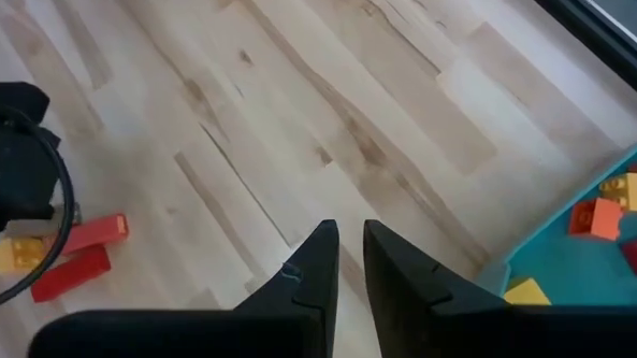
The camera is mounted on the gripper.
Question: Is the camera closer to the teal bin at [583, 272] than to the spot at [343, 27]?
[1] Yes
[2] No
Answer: 1

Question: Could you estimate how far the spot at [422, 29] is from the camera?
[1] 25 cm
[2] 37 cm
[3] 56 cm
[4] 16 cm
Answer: 2

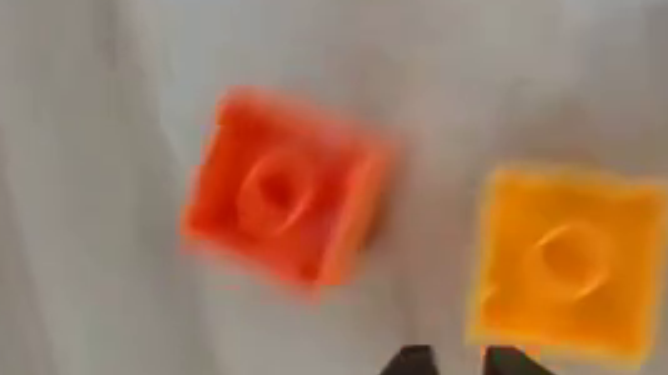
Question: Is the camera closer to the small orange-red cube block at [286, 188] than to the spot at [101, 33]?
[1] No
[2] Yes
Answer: 2

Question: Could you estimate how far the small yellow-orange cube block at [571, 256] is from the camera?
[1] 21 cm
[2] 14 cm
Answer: 2

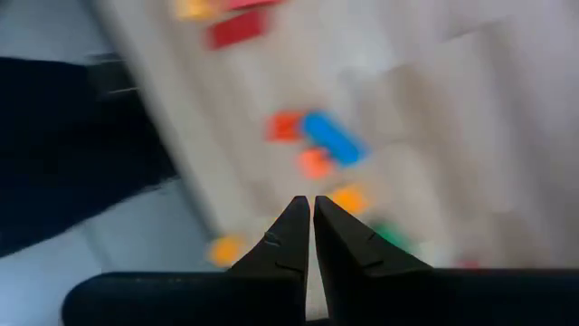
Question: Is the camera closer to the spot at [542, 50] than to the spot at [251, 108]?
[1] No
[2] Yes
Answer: 2

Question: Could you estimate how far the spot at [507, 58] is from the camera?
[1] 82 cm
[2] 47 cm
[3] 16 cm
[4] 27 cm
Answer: 4

